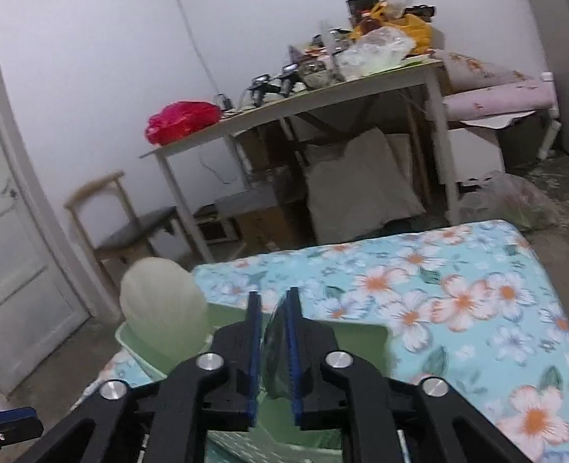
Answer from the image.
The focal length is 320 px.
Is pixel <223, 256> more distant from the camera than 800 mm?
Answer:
yes
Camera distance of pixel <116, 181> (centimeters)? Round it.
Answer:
156 cm, roughly.
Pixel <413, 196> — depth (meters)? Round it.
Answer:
Estimated at 1.43 m.
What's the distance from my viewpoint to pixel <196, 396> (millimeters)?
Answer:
Approximately 63 mm.
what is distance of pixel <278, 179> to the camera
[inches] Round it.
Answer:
That's 55 in.
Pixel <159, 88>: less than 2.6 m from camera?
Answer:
yes
